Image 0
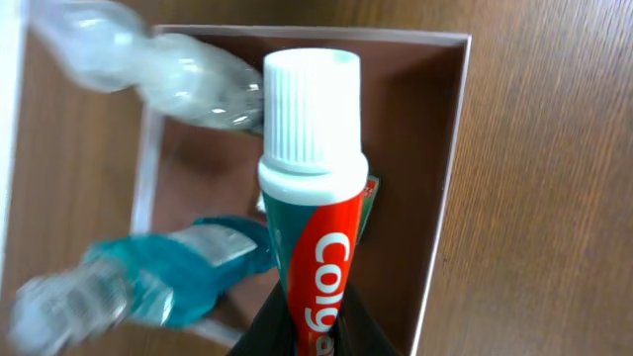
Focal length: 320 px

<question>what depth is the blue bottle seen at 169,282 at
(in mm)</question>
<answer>162 mm</answer>
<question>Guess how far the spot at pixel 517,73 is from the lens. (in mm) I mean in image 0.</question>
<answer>226 mm</answer>
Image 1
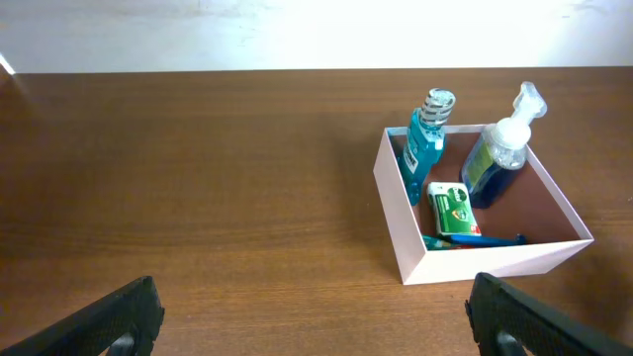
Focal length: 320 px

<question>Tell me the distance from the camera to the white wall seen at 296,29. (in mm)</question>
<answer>622 mm</answer>
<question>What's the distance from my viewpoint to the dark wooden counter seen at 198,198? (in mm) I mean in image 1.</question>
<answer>470 mm</answer>
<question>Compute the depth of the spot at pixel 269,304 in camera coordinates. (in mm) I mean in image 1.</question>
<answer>379 mm</answer>
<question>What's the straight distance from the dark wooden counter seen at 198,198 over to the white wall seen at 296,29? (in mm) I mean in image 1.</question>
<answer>378 mm</answer>
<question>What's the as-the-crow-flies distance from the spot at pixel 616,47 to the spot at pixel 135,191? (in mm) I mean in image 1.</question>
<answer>1019 mm</answer>
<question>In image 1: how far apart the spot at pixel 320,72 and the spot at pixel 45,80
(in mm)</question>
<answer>551 mm</answer>
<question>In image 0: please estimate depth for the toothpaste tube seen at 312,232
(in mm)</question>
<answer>60 mm</answer>
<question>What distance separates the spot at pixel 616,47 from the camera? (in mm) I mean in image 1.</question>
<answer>714 mm</answer>
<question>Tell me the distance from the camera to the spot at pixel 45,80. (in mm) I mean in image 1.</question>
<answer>632 mm</answer>
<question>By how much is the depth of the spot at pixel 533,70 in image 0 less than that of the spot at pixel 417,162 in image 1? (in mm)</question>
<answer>178 mm</answer>
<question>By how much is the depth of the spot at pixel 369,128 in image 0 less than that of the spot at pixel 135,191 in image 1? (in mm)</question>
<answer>216 mm</answer>
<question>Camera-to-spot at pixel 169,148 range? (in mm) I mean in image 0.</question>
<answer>311 mm</answer>
